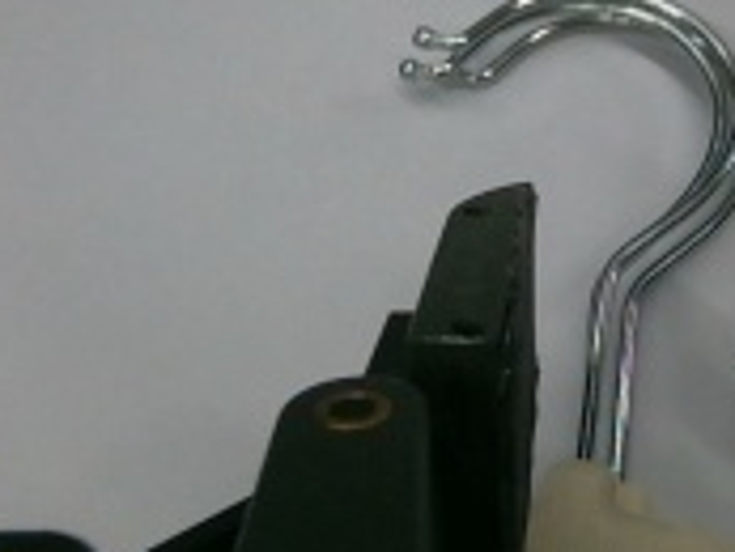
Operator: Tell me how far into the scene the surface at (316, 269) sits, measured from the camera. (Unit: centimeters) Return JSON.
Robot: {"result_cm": 14.4}
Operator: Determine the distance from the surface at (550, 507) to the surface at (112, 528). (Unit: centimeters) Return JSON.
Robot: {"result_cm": 6.5}
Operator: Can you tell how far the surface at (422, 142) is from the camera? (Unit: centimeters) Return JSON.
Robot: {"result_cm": 14.7}
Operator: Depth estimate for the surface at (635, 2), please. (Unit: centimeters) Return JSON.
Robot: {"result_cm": 14.5}
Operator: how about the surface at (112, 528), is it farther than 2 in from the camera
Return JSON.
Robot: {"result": true}
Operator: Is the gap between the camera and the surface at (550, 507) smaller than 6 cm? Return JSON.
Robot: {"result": false}
